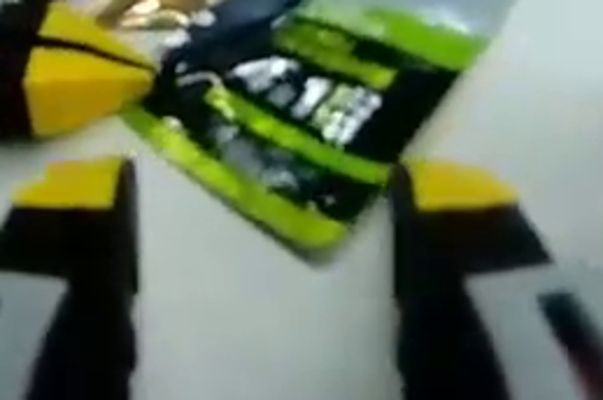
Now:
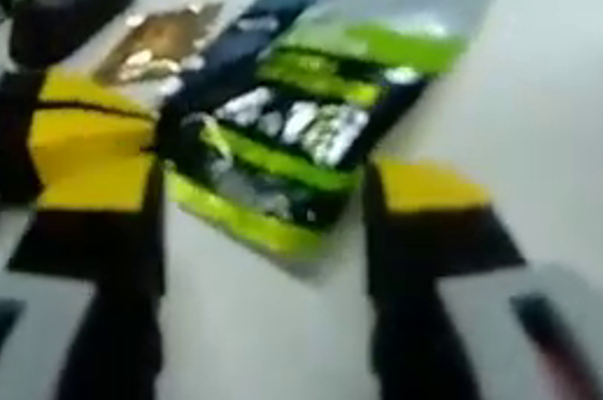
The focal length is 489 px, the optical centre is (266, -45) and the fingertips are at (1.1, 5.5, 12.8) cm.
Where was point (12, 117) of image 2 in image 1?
[9, 52]
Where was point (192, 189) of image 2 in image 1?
[193, 153]
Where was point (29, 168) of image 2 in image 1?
[21, 108]
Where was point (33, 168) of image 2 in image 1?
[26, 108]
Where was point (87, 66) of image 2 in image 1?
[90, 6]
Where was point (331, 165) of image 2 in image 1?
[341, 145]
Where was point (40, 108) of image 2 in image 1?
[39, 45]
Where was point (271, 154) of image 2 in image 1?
[279, 127]
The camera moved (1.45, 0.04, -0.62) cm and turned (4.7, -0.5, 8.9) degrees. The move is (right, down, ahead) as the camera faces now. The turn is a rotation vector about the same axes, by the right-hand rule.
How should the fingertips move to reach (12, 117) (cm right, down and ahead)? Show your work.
Match in image 1: (9, 52)
Lens distortion: too large to triangulate
Depth by eye ≈ 17.1 cm
Right of the camera ≈ -10.3 cm
Down from the camera ≈ 6.6 cm
Offset = (right, down, depth) - fingertips = (-10.3, 6.6, 17.1) - (1.1, 5.5, 12.8) = (-11.4, 1.1, 4.3) cm
Would closing now pinch that exact spot? no
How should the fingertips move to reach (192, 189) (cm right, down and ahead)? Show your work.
Match in image 1: (193, 153)
Lens distortion: too large to triangulate
Depth by eye ≈ 15.2 cm
Right of the camera ≈ -2.5 cm
Down from the camera ≈ 8.0 cm
Offset = (right, down, depth) - fingertips = (-2.5, 8.0, 15.2) - (1.1, 5.5, 12.8) = (-3.6, 2.5, 2.4) cm
Would closing now pinch that exact spot? no
